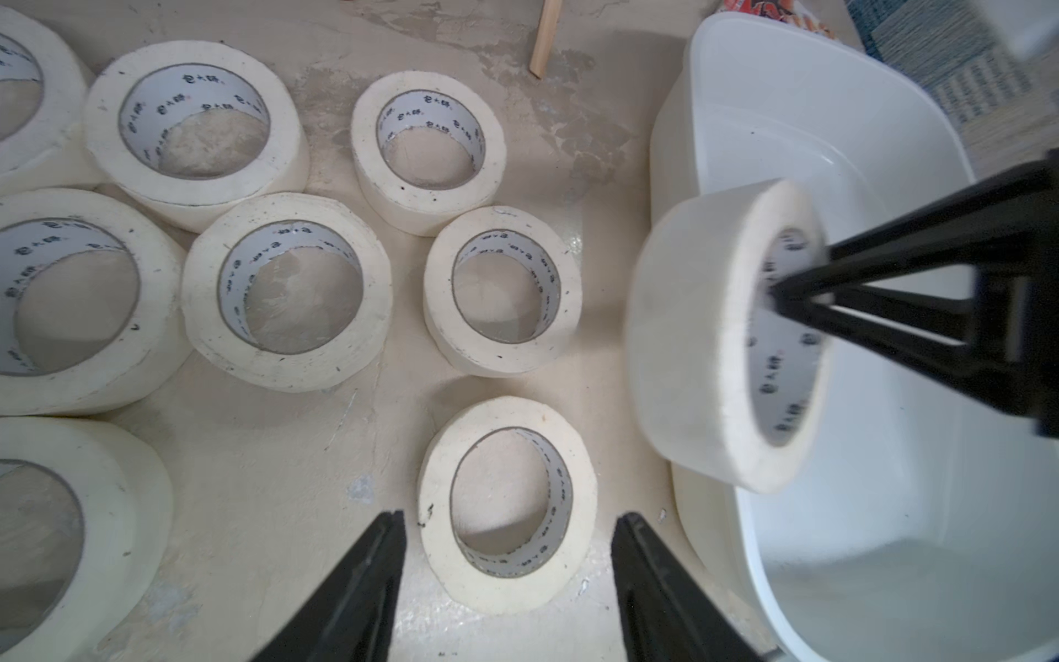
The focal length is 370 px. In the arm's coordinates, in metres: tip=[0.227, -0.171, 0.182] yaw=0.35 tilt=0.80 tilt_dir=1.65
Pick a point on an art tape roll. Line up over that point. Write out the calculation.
Art tape roll: at (726, 366)
Where the gripper would land: (453, 480)
Error right in the picture ≈ 0.070 m
Error up in the picture ≈ 0.043 m
Picture right, in the arm's axes = (cos(yaw), sin(yaw)) = (cos(0.35), sin(0.35)) = (0.939, 0.343)
Picture up, in the arm's axes = (-sin(yaw), cos(yaw)) = (-0.343, 0.939)
Move = error right × picture right + error up × picture up = 0.070 × (0.939, 0.343) + 0.043 × (-0.343, 0.939) = (0.051, 0.064) m
Target = tip + move = (0.227, -0.171) + (0.051, 0.064) = (0.278, -0.107) m
Length of the move = √(0.051² + 0.064²) = 0.082 m
Lined up before moving (within 0.02 m)? 0.082 ≥ 0.02, so no
